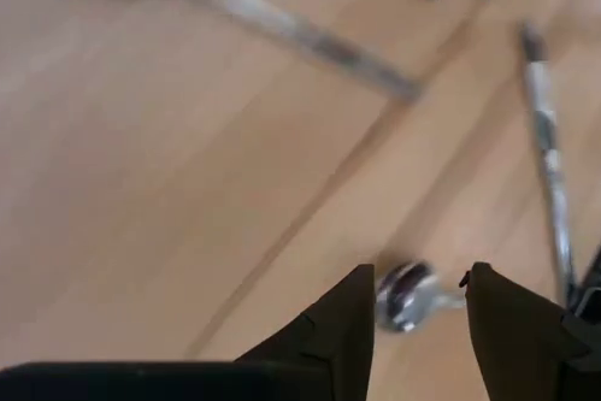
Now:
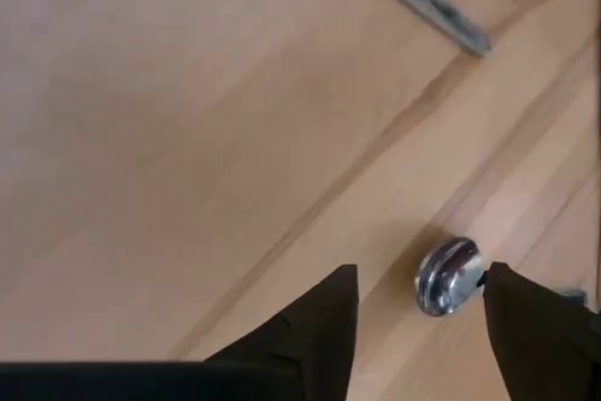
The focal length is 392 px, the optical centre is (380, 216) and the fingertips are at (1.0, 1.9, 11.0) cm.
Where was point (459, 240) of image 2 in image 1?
[413, 260]
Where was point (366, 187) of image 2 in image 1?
[323, 220]
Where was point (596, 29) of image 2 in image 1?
[516, 68]
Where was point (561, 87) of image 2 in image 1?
[488, 123]
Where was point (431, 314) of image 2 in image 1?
[391, 332]
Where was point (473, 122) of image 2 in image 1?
[412, 159]
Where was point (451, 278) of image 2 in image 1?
[406, 298]
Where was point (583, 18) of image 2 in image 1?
[504, 59]
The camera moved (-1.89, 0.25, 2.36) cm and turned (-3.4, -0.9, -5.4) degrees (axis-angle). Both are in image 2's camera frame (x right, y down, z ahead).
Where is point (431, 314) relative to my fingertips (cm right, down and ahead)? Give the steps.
Same point in image 1: (391, 332)
Lens distortion: small
Corrected for the turn = (391, 332) rotated by (3.4, 0.9, 5.4) degrees = (387, 308)
Disparity in x = 387 - 431 = -44 px
Pixels from centre = 387 - 380 = 7 px
Depth = (focal length * move right - pixels from centre * move ahead) / disparity = (392 * (-1.89) - 7 * 2.36) / (-44) = (-740.88 - 16.52) / (-44) = -757.4 / (-44) = 17.2 cm
Right of the camera = (x - centre x) * depth / focal length = (431 - 380) * 17.2 / 392 = 2.2 cm
Down from the camera = (y - centre y) * depth / focal length = (314 - 216) * 17.2 / 392 = 4.3 cm
Offset = (right, down, depth) - fingertips = (2.2, 4.3, 17.2) - (1.0, 1.9, 11.0) = (1.2, 2.4, 6.2) cm
Is that point where the fingertips would close? no
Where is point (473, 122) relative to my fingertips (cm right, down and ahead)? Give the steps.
Same point in image 1: (412, 159)
Lens distortion: small
Corrected for the turn = (412, 159) rotated by (3.4, 0.9, 5.4) degrees = (425, 139)
Disparity in x = 425 - 473 = -48 px
Pixels from centre = 425 - 380 = 45 px
Depth = (focal length * move right - pixels from centre * move ahead) / disparity = (392 * (-1.89) - 45 * 2.36) / (-48) = (-740.88 - 106.2) / (-48) = -847.08 / (-48) = 17.6 cm
Right of the camera = (x - centre x) * depth / focal length = (473 - 380) * 17.6 / 392 = 4.2 cm
Down from the camera = (y - centre y) * depth / focal length = (122 - 216) * 17.6 / 392 = -4.2 cm
Offset = (right, down, depth) - fingertips = (4.2, -4.2, 17.6) - (1.0, 1.9, 11.0) = (3.2, -6.1, 6.6) cm
Is that point where the fingertips would close? no
